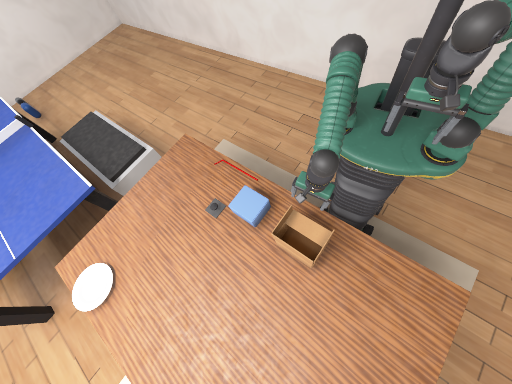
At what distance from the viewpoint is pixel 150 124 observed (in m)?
3.051

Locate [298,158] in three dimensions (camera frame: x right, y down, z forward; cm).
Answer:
(45.5, -35.9, 233.2)

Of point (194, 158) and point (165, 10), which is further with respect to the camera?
point (165, 10)

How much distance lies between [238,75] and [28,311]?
11.396ft

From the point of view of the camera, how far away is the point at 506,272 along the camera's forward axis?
5.130ft

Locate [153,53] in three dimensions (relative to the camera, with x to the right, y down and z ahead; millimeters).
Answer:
(-1841, -2487, 3911)

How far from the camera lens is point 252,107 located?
2812 mm

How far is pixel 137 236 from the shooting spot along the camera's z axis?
138.0cm

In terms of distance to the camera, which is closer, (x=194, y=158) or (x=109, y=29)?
(x=194, y=158)

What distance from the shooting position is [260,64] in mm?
3177

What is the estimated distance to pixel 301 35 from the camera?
97.20 inches

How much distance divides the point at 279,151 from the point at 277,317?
1.744m

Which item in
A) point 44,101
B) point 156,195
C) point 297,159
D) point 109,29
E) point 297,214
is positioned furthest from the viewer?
point 109,29

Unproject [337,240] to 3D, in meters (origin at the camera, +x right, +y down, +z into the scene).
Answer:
(0.425, 0.253, 1.137)

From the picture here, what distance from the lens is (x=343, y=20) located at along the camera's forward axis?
209.2 centimetres

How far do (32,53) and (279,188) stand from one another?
5.523 metres

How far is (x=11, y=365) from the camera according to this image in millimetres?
1942

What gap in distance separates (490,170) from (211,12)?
3.675 meters

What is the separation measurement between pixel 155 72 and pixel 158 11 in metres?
1.068

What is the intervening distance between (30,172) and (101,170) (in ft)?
1.687

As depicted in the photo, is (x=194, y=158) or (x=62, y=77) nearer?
(x=194, y=158)

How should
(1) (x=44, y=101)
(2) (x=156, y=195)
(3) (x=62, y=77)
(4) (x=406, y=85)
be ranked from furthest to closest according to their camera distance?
1. (3) (x=62, y=77)
2. (1) (x=44, y=101)
3. (2) (x=156, y=195)
4. (4) (x=406, y=85)

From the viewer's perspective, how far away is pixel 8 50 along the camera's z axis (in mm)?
3714
